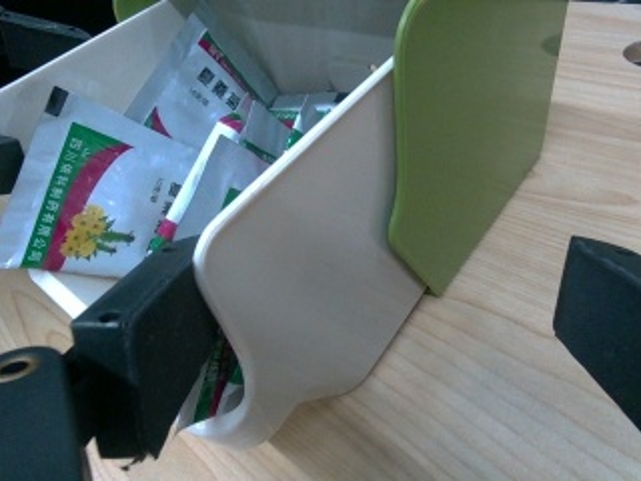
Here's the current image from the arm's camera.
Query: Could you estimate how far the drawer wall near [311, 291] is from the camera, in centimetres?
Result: 10.3cm
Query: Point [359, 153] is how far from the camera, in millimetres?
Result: 112mm
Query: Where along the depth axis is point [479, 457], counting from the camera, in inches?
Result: 5.8in
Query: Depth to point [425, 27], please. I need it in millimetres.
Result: 107mm
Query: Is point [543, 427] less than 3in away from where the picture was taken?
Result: No
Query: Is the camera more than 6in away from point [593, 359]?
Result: No
